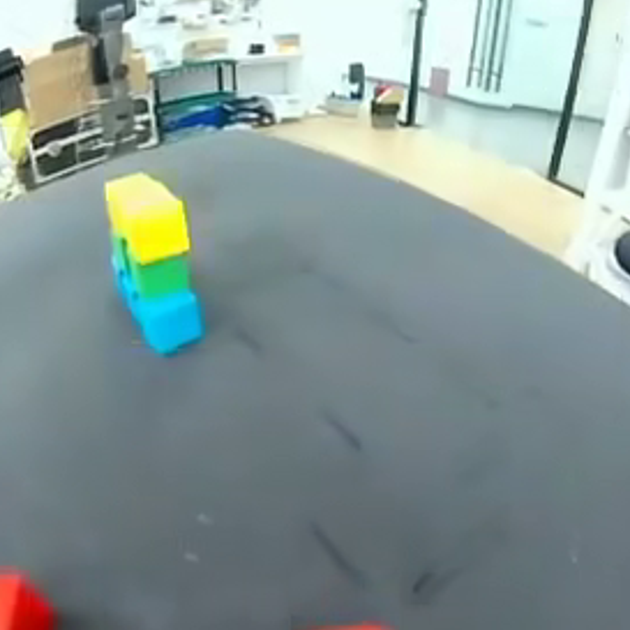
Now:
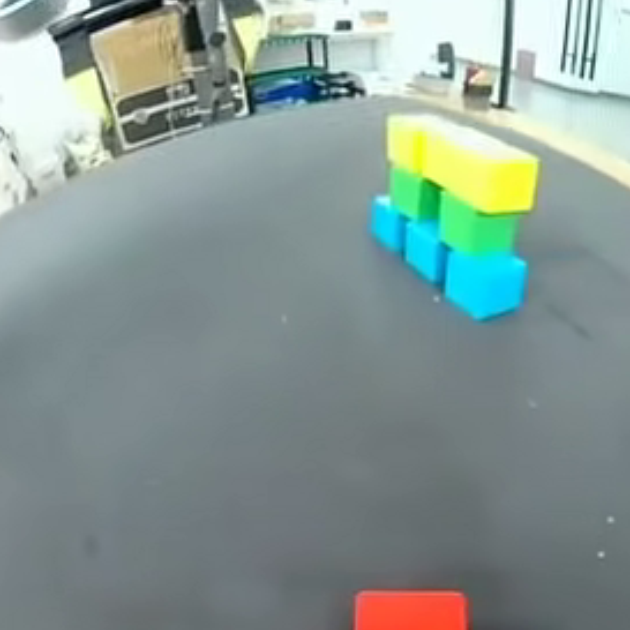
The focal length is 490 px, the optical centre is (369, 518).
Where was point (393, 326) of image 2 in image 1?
[96, 374]
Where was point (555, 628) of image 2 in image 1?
[129, 613]
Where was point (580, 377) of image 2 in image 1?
[232, 395]
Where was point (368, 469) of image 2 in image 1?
[38, 494]
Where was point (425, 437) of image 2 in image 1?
[81, 465]
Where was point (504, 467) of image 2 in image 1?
[128, 484]
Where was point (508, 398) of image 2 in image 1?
[155, 424]
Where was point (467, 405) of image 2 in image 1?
[121, 435]
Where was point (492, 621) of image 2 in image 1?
[85, 606]
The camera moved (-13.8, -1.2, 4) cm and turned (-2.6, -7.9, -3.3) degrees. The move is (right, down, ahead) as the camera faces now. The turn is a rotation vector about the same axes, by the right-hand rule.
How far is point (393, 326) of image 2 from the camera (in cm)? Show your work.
Match in image 1: (96, 374)
Lens distortion: too large to triangulate
Depth ≈ 23.5 cm
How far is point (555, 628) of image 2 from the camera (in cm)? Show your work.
Match in image 1: (129, 613)
Lens distortion: too large to triangulate
Depth ≈ 15.6 cm
